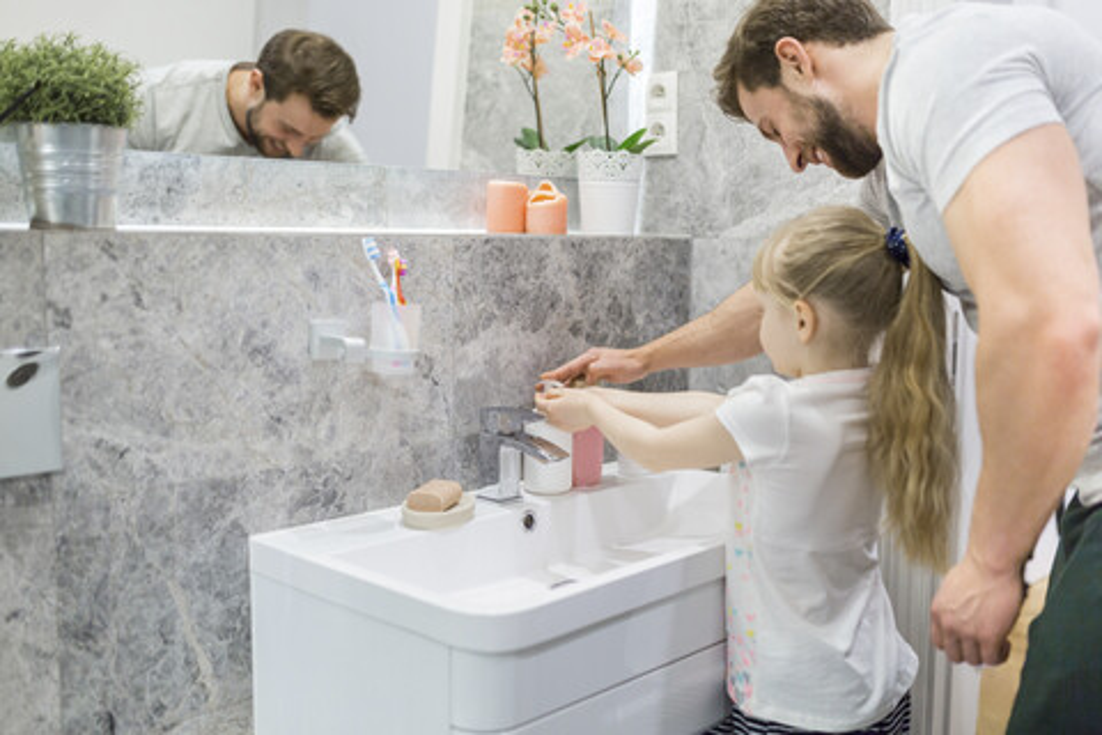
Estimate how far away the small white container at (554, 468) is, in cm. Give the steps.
Opposite edges: (544, 419), (544, 496)
Actual size parallel to the image plane ≈ 11.6 cm
Size in pixels = 496 - 419 = 77 px
Focal length ≈ 1140 px
Depth = focal length * actual size / size in pixels = 1140 * 11.6 / 77 = 171.7 cm
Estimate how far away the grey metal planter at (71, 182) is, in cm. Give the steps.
Opposite edges: (16, 146), (126, 146)
Actual size parallel to the image plane ≈ 12.1 cm
Size in pixels = 126 - 16 = 110 px
Depth = focal length * actual size / size in pixels = 1140 * 12.1 / 110 = 125.4 cm
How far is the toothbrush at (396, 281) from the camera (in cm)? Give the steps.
Opposite edges: (396, 250), (399, 306)
Actual size parallel to the image plane ≈ 7.6 cm
Size in pixels = sqrt((399 - 396)^2 + (306 - 250)^2) = 56 px
Depth = focal length * actual size / size in pixels = 1140 * 7.6 / 56 = 154.7 cm
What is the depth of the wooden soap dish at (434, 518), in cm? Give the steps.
Opposite edges: (401, 522), (476, 507)
Actual size parallel to the image plane ≈ 10.3 cm
Size in pixels = sqrt((476 - 401)^2 + (522 - 507)^2) = 76 px
Depth = focal length * actual size / size in pixels = 1140 * 10.3 / 76 = 154.5 cm
